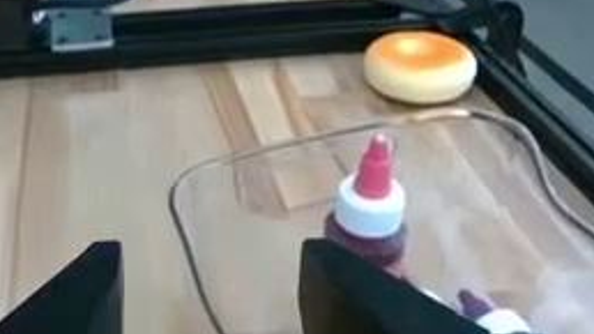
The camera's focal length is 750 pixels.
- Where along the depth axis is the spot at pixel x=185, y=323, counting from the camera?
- 384 millimeters.
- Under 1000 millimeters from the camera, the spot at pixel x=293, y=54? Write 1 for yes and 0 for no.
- 1
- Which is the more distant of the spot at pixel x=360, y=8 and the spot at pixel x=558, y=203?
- The spot at pixel x=360, y=8.
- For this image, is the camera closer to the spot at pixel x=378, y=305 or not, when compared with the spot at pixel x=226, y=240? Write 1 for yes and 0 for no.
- 1
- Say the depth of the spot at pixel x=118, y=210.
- 454 millimeters.
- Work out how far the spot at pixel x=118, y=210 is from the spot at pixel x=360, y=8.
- 339 millimeters.
